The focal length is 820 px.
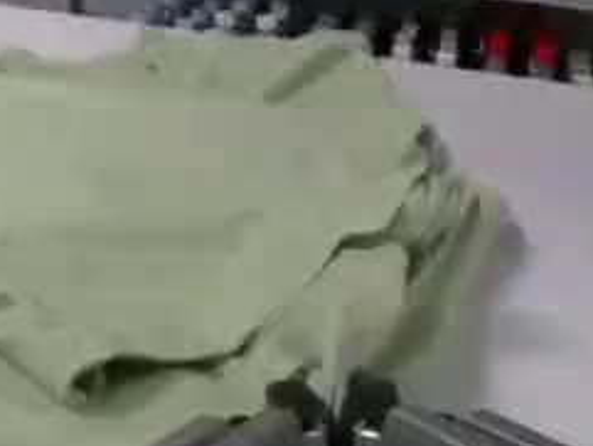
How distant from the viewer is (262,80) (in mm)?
492

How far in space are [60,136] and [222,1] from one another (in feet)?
3.634

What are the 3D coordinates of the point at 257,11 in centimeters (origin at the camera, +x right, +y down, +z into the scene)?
(-6.6, -36.2, 140.1)

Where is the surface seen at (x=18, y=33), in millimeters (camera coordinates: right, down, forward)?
(-191, -130, 563)

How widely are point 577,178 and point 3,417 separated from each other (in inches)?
12.23

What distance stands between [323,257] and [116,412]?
0.108 metres

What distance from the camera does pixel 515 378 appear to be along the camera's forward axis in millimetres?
281

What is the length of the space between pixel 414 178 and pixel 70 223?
0.504 feet

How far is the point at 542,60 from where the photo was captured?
1.267 metres

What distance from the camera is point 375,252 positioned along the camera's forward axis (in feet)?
1.058

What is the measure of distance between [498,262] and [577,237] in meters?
0.050

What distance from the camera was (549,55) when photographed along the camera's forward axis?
49.53 inches

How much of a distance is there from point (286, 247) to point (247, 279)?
0.026m

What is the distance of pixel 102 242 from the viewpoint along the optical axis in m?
0.328

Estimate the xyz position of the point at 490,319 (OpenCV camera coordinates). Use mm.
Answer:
(75, 37, 310)

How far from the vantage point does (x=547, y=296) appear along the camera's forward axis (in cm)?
32.7

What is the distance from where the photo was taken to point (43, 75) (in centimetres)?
47.9

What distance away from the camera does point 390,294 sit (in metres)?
0.297
